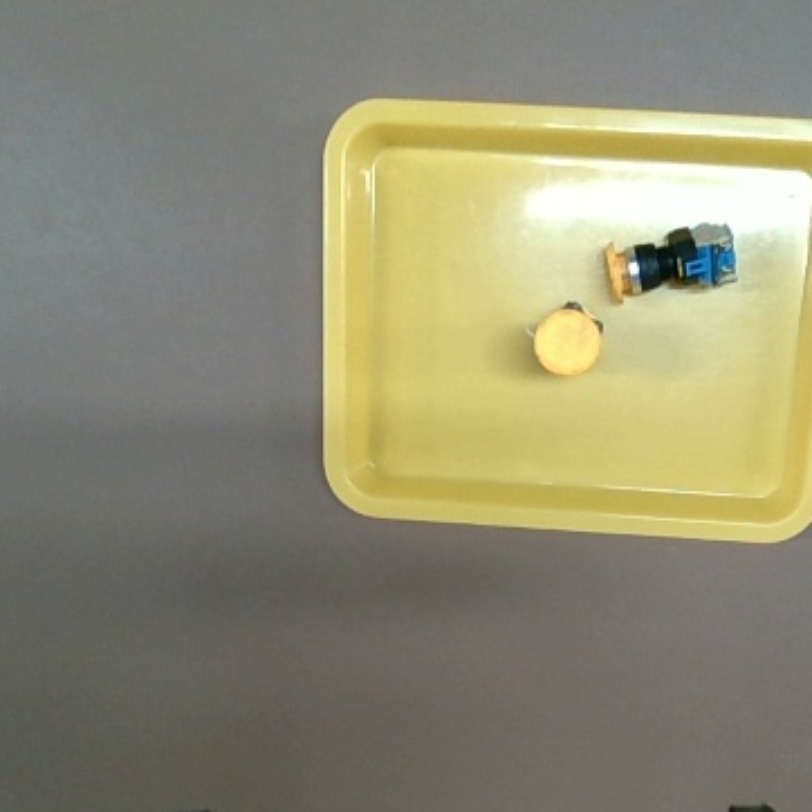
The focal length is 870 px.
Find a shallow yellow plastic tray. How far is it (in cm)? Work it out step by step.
Location: (472, 214)
Opposite edges: (577, 530), (598, 111)
Size in the image = sqrt((598 - 577)^2 + (530 - 111)^2) = 420 px
Real size: about 26.2 cm
Depth = focal length * real size / size in the image = 870 * 26.2 / 420 = 54.3 cm
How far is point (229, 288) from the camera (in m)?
0.58
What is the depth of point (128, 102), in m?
0.56
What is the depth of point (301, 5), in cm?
53.7
